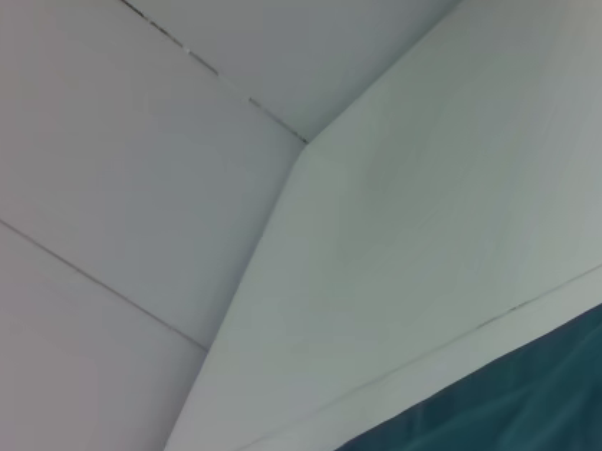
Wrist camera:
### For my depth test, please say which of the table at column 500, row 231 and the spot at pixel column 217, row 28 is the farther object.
the spot at pixel column 217, row 28

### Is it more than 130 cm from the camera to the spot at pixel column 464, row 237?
no

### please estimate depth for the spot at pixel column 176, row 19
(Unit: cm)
130.9 cm

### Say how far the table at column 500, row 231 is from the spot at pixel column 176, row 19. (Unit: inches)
32.4 in

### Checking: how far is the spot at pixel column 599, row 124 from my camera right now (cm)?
58.9 cm

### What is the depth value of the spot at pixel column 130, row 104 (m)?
1.238 m

